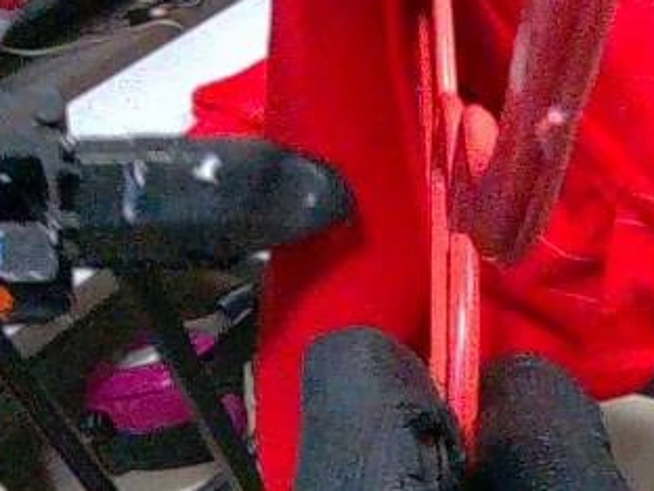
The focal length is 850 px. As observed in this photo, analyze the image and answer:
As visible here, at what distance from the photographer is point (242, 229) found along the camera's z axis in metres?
0.215

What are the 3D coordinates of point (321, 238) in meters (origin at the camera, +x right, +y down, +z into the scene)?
(-0.001, -0.002, 0.236)

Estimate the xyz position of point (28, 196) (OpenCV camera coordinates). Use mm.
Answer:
(-73, -12, 213)

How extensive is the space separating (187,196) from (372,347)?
134 millimetres

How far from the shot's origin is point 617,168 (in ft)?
0.690

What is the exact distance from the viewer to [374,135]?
0.740ft

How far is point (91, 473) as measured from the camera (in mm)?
726

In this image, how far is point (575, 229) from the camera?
219 millimetres

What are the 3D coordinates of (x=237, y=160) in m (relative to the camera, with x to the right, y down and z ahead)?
(-0.022, -0.021, 0.212)

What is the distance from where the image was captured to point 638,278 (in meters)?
0.215

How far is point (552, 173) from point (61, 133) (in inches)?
7.44

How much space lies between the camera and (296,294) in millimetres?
245

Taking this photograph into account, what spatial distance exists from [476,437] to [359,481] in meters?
0.019

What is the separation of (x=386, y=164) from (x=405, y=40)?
0.109 ft

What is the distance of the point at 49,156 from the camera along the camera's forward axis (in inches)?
8.30

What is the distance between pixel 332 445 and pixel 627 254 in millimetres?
165

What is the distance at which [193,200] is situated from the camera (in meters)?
0.211
